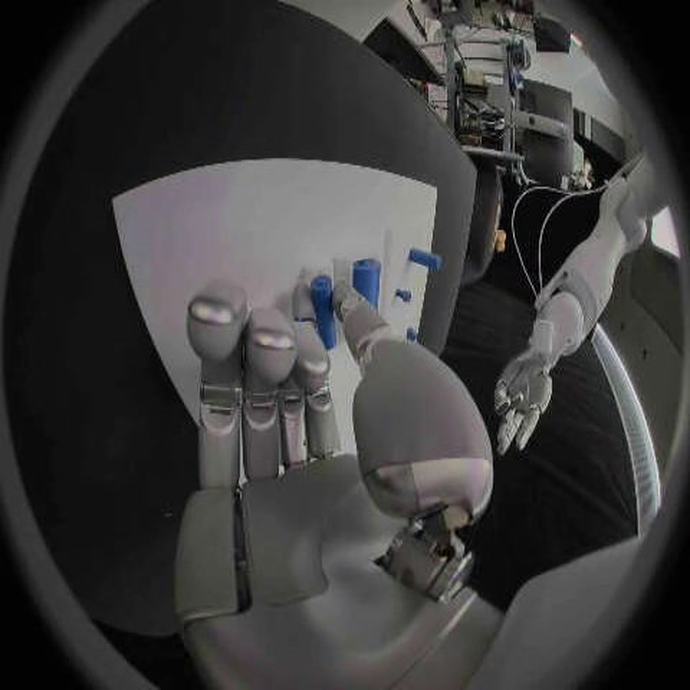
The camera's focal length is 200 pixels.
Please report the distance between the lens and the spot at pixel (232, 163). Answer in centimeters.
Roughly 8.2 centimeters.
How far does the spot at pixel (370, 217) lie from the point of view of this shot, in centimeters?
Roughly 17.5 centimeters.
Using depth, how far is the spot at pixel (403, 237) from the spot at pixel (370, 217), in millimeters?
Roughly 75 millimeters.
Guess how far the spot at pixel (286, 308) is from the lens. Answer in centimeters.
Roughly 14.4 centimeters.
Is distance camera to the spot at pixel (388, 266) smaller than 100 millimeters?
No.
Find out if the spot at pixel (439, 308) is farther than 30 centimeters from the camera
Yes.
